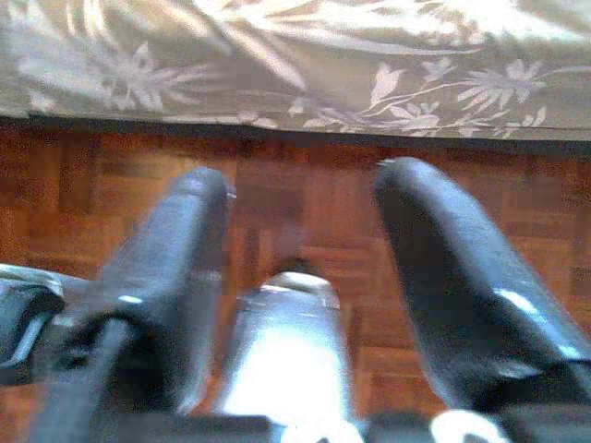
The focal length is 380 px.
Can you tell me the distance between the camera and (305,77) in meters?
0.357

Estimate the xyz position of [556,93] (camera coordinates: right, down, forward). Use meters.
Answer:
(0.275, -0.132, 0.386)

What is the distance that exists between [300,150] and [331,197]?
0.107 metres

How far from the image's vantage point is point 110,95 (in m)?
0.401

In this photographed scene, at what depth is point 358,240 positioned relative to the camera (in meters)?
0.704

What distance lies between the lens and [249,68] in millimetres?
347

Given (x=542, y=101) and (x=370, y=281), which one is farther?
(x=370, y=281)

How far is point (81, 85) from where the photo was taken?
14.91 inches

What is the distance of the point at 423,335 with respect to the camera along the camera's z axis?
0.077 meters

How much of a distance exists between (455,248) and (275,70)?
321 mm

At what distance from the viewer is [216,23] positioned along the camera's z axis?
0.296 m

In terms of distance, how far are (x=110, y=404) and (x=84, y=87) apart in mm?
413

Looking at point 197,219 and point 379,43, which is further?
point 379,43

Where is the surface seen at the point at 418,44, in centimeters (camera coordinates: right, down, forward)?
(10.7, -15.0, 31.6)

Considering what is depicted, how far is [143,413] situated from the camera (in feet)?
0.218

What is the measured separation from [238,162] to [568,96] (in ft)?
1.642

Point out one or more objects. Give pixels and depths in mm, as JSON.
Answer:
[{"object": "floor", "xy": [305, 213], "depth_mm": 701}]

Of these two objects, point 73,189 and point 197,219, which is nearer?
point 197,219
